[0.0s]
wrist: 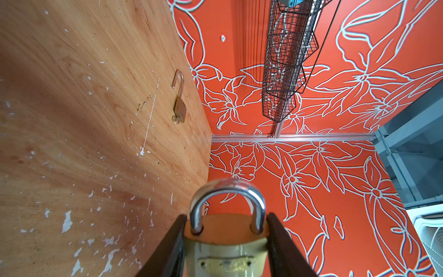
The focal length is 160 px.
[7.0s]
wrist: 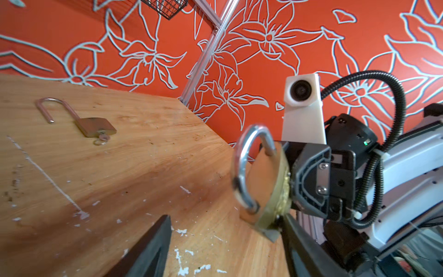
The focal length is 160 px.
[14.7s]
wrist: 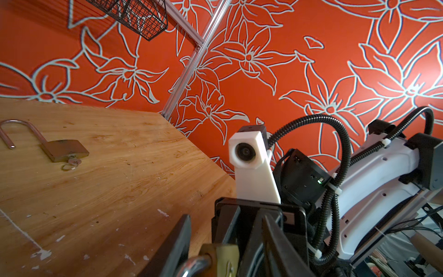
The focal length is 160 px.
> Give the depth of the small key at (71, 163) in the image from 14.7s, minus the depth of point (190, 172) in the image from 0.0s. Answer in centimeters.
-25.0 cm.
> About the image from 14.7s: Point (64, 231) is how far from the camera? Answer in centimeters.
22.4 cm.
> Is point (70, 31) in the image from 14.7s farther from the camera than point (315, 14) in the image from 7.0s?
No.
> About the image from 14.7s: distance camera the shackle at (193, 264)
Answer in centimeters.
7.3 cm.
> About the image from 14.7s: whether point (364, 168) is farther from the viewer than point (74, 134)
No.
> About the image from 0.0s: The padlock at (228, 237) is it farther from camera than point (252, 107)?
No.
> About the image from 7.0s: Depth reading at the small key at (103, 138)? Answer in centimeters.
32.3 cm.
